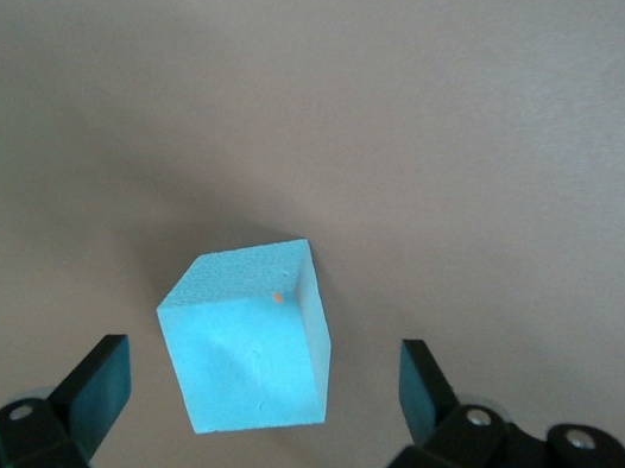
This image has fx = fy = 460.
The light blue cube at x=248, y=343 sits 1.7 centimeters from the gripper's fingertips.
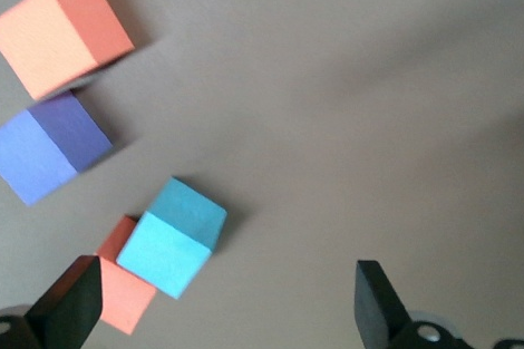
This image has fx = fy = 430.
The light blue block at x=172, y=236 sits 18.4 centimeters from the gripper's fingertips.
